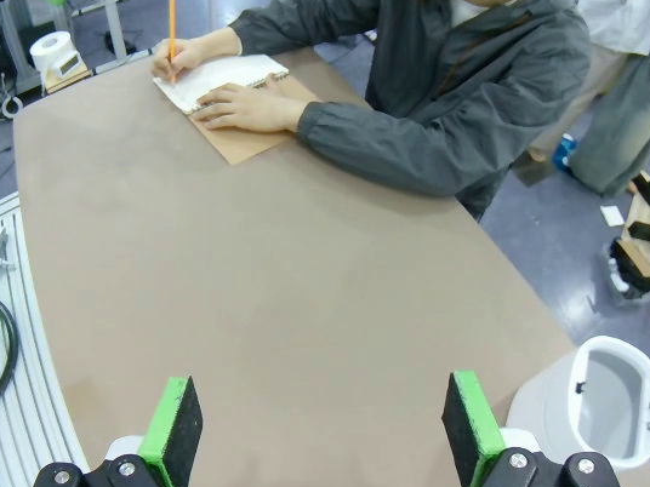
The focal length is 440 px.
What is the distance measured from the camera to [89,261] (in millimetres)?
524

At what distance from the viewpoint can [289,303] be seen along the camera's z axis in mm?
521

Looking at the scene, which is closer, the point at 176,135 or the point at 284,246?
the point at 284,246

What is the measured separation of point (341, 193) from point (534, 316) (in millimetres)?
318

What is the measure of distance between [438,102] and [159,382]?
61.3cm

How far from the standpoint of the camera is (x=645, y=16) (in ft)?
3.589

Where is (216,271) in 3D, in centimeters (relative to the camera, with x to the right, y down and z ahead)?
(-13.5, 3.5, 53.5)

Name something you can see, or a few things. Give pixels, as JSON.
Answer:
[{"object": "notebook", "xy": [226, 75]}]

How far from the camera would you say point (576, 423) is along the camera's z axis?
33.3 centimetres

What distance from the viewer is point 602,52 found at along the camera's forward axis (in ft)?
4.355

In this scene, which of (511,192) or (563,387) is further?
(511,192)

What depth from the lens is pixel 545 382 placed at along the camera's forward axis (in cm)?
40.6

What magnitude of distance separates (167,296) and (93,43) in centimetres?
257.6

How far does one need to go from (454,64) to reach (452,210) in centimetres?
23.7

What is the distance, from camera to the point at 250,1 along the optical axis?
2674 mm

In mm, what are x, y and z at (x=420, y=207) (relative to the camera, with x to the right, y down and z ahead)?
(137, -52, 623)

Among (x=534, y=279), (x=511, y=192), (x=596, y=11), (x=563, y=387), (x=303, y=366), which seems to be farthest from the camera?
(x=511, y=192)

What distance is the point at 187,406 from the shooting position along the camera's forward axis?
0.389 feet
